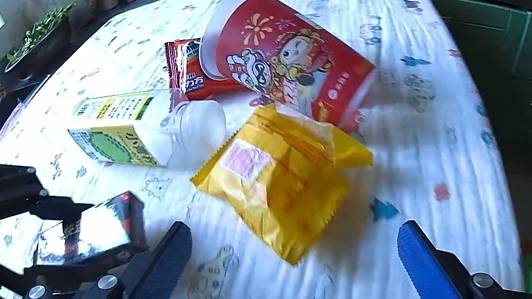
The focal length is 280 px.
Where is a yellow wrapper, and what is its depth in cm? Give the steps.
Position in the image: (276, 172)
Edge pixels: (243, 221), (325, 123)
Size in the image = √((325 - 243)² + (221 - 123)²) = 128 px
Real size ≈ 7.6 cm
Distance = focal length · real size / size in the image = 280 · 7.6 / 128 = 16.6 cm
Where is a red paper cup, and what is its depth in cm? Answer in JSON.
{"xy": [259, 43], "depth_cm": 17.9}
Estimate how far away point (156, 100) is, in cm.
18.7
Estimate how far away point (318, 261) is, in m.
0.15
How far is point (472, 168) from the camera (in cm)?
17.1
